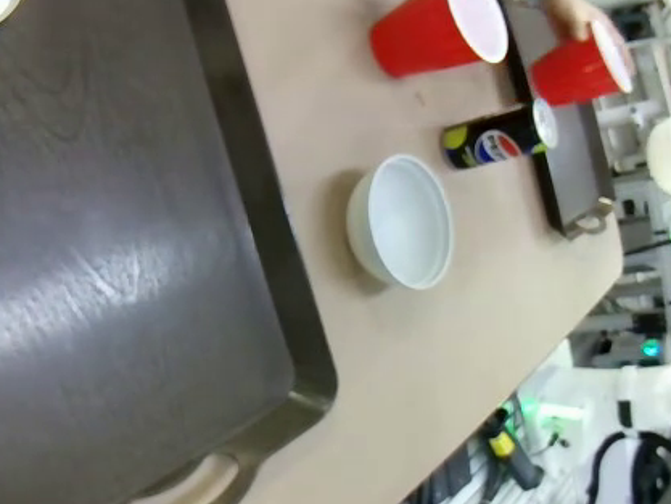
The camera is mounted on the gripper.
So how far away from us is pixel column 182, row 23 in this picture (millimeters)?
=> 404 mm.
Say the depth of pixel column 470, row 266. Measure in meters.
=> 0.628 m.
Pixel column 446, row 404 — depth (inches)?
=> 22.3 in.
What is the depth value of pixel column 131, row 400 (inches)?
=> 13.4 in.
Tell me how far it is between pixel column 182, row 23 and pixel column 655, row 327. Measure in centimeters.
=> 261.2 cm.
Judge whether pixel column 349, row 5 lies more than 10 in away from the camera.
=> Yes.
